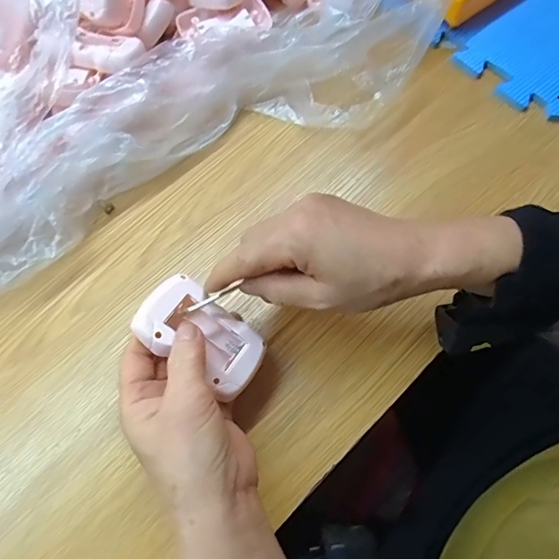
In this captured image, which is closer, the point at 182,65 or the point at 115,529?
the point at 115,529

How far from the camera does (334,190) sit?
39.6 centimetres

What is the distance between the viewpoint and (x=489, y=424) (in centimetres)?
42.9

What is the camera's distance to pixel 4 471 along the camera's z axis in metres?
0.321

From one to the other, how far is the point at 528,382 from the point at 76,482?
1.238 feet

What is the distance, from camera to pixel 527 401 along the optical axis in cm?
40.7

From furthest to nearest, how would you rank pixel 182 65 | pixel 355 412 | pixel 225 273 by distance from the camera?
1. pixel 182 65
2. pixel 355 412
3. pixel 225 273

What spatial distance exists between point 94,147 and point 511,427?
17.47 inches

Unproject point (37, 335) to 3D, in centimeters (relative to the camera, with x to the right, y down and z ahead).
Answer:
(-19.3, 4.5, 35.9)

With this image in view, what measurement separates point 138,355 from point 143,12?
0.334 meters

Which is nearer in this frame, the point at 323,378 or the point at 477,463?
the point at 323,378

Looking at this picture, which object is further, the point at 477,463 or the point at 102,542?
the point at 477,463

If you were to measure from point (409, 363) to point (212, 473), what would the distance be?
17.0cm

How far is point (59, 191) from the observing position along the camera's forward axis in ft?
1.162

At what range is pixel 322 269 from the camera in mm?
251

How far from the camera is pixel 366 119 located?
16.01 inches

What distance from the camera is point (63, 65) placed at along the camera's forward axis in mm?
357

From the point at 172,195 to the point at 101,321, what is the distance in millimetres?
126

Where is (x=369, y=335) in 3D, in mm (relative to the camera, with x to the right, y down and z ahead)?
(68, 43, 339)

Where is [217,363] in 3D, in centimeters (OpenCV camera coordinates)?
(-4.2, 5.7, 30.6)

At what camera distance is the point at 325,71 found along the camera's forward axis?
40.4 centimetres

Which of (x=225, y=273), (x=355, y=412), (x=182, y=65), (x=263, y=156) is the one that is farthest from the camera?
(x=263, y=156)

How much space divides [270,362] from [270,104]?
0.251 metres
